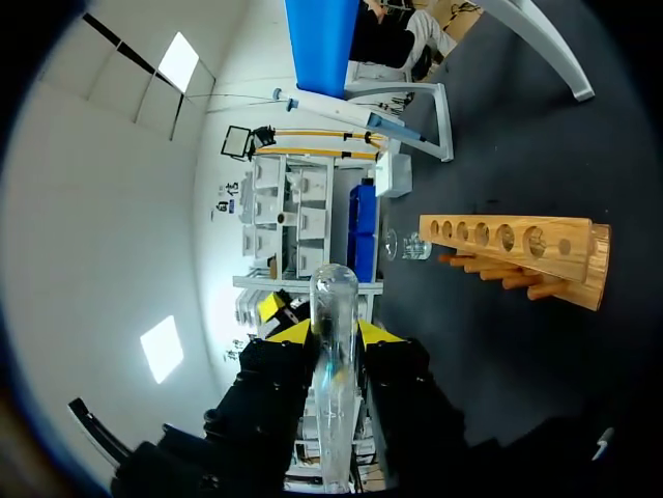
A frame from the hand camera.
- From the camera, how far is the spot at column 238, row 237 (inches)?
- roughly 93.0in
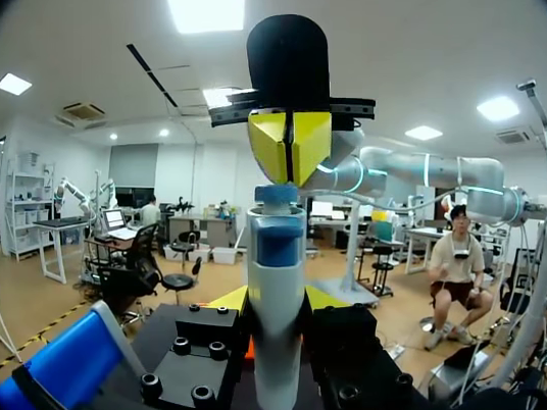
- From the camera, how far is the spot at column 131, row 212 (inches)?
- roughly 175.5in
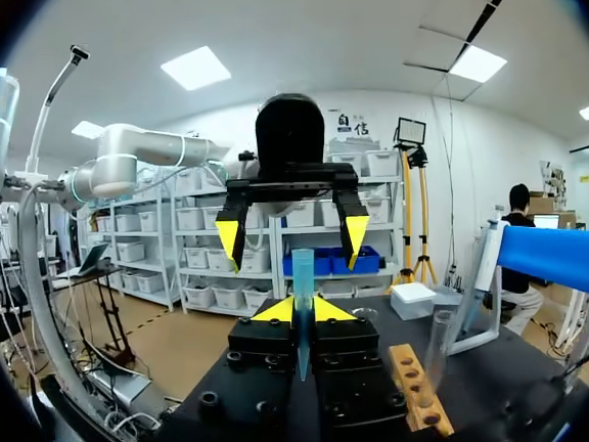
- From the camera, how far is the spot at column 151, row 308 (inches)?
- roughly 84.6in
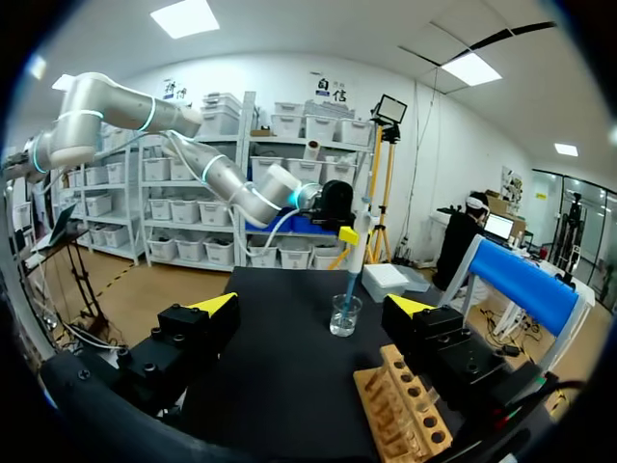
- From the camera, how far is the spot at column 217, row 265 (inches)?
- roughly 74.9in
